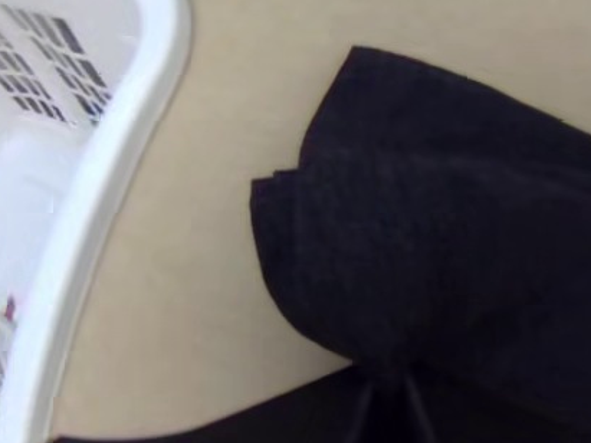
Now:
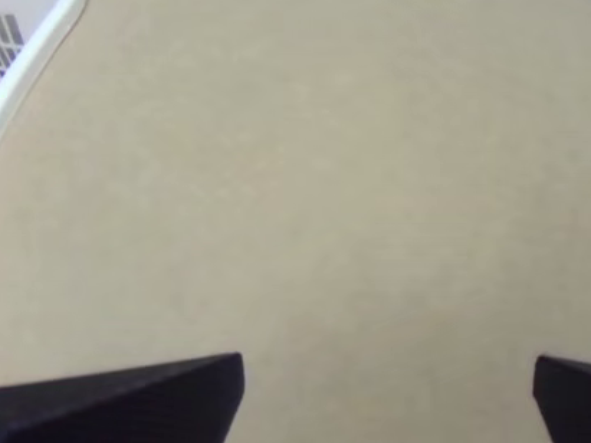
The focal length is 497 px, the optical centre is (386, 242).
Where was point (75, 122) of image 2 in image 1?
[206, 324]
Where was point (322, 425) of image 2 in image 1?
out of view
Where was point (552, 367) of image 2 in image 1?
on the gripper
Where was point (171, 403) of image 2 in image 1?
on the gripper
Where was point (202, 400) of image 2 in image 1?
on the gripper
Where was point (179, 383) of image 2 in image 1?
on the gripper
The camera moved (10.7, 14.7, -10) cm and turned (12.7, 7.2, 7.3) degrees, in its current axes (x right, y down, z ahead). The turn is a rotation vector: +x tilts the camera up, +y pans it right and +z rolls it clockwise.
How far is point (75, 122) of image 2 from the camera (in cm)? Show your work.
In image 1: (206, 324)
Lens distortion: too large to triangulate
Depth by eye ≈ 25.0 cm
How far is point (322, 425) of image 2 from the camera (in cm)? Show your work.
In image 1: out of view, so can't triangulate
Depth by eye ≈ 21.2 cm
